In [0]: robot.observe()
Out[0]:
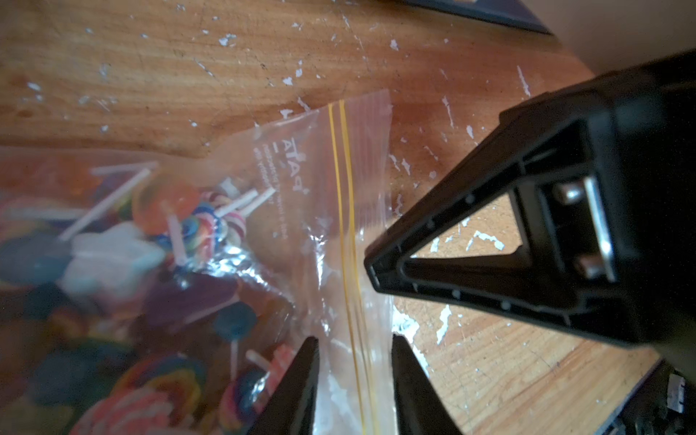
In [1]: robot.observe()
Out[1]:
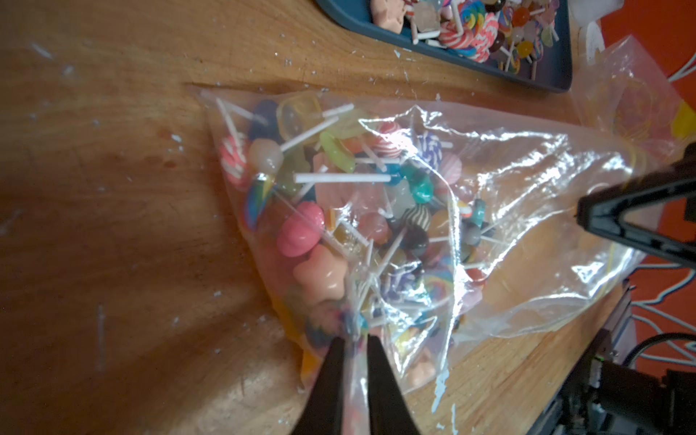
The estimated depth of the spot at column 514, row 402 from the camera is 24.6cm.
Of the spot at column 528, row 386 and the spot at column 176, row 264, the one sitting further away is the spot at column 528, row 386.
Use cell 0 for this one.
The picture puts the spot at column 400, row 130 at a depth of 15.8cm.
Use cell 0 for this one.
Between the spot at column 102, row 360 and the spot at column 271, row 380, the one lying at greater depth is the spot at column 271, row 380.
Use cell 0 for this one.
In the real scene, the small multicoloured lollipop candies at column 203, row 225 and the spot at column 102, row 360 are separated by 4.9cm, point to point.
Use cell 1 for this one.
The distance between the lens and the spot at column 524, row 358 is 26.0cm.
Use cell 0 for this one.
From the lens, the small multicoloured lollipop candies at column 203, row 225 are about 9.7cm away.
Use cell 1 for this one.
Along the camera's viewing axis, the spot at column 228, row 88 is 10.9cm out.
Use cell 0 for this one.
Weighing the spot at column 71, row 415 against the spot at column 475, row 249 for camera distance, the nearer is the spot at column 71, row 415.
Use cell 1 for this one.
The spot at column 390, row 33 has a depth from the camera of 14.6cm.
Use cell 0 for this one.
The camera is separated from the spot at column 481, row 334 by 16.9cm.
